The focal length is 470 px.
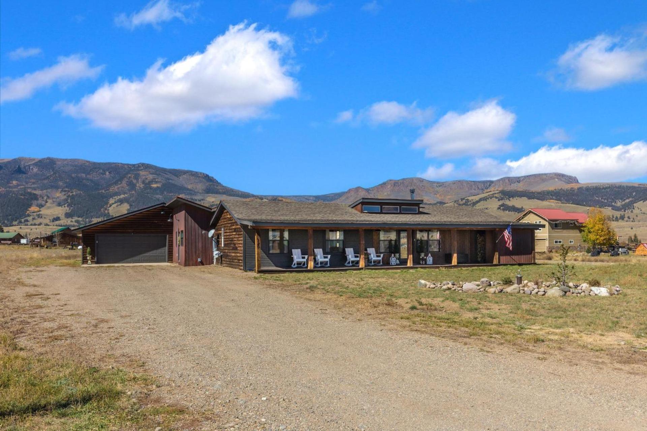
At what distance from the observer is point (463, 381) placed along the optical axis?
221 inches

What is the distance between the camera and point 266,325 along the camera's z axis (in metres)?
9.09

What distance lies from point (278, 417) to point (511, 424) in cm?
218

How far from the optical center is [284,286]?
1677 cm

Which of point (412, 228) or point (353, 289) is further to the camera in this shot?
point (412, 228)

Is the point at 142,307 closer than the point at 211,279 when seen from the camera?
Yes

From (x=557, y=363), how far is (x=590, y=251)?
5143 cm

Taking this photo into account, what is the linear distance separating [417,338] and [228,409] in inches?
163

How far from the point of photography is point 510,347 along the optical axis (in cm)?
744

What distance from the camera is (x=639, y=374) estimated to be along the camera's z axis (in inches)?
236

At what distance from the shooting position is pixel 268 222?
869 inches

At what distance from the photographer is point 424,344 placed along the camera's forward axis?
24.8ft

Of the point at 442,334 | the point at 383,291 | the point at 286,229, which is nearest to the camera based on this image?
the point at 442,334

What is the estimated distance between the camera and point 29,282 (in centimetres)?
1741

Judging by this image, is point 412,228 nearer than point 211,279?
No

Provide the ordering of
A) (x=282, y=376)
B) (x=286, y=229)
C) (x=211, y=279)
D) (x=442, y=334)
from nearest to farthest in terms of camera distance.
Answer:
1. (x=282, y=376)
2. (x=442, y=334)
3. (x=211, y=279)
4. (x=286, y=229)

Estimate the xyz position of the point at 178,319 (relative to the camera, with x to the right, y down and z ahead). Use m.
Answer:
(-3.01, 2.15, 9.74)

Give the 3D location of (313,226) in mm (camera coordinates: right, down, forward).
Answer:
(-510, 526, 23281)

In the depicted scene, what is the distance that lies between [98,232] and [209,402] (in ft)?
93.9

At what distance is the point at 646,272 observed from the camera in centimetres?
2103

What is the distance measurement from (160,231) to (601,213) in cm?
5290

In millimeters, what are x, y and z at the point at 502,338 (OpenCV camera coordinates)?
(3073, 2119, 8055)

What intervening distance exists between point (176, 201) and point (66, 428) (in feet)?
84.7
